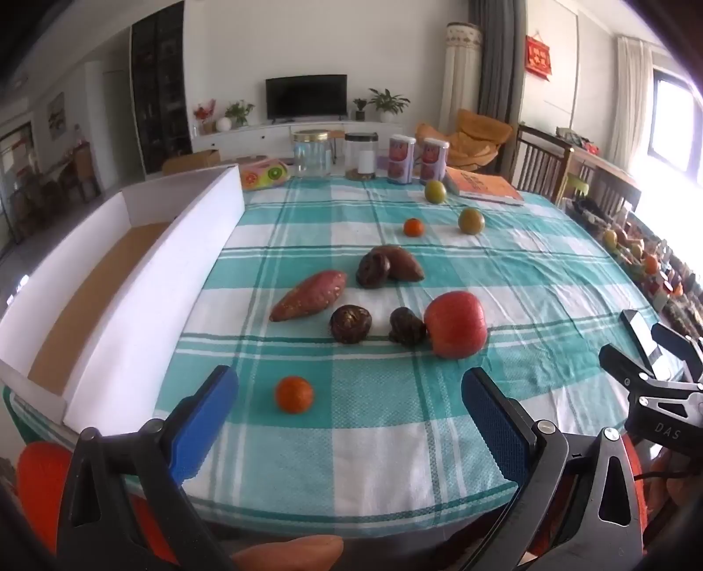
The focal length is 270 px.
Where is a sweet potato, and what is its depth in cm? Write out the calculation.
Location: (320, 290)
Edge pixels: (273, 321), (345, 274)
Size in the image = √((345 - 273)² + (321 - 274)²) = 86 px
Real size ≈ 9.6 cm
Distance = focal length · real size / size in the image = 270 · 9.6 / 86 = 30.1 cm
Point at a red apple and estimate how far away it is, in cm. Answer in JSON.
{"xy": [455, 319], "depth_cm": 22.9}
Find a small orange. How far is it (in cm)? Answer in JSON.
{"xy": [294, 393], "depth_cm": 20.5}
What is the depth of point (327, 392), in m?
0.233
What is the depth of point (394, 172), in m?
0.623
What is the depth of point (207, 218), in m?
0.341
